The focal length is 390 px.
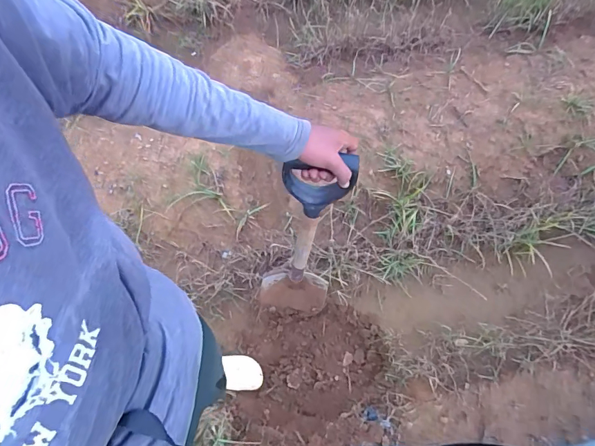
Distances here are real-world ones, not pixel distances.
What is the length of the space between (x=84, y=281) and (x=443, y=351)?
1.309 metres

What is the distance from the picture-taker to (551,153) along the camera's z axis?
151.5 centimetres

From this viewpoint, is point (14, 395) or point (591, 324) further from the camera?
point (591, 324)

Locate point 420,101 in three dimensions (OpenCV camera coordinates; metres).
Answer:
(0.495, -0.490, 1.553)

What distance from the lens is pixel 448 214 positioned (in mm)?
1443

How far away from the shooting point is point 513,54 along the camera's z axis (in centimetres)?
170.9

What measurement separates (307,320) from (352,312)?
0.538 feet

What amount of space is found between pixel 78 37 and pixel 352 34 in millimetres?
1654

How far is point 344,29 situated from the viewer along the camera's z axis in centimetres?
176.1

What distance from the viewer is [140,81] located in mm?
441

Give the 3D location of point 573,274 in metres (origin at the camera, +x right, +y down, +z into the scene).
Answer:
(1.074, 0.200, 1.481)

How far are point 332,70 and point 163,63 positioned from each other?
1438 mm

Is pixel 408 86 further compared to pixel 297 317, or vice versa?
pixel 408 86

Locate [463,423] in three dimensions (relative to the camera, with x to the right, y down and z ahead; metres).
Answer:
(0.513, 0.620, 1.191)

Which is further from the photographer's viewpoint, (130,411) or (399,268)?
(399,268)

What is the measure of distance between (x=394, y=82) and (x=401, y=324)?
100.3cm

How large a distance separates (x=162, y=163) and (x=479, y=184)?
1201 mm

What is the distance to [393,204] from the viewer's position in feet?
4.736

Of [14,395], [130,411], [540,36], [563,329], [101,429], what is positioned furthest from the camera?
[540,36]

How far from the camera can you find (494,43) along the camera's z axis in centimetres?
194.9

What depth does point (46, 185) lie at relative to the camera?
0.937 ft

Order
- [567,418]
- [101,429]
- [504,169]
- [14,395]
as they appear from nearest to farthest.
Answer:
[14,395]
[101,429]
[567,418]
[504,169]

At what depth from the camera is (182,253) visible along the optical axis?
1379 millimetres
